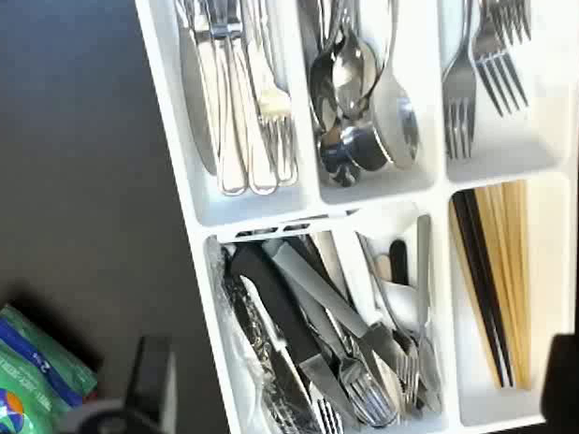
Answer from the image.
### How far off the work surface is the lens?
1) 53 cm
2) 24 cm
1

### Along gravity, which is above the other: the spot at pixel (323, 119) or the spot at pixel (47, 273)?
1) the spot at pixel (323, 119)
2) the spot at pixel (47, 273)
1

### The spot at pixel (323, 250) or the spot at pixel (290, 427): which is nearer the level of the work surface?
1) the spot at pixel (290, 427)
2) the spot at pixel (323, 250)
2

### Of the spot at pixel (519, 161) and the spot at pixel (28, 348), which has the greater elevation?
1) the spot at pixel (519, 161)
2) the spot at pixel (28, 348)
2

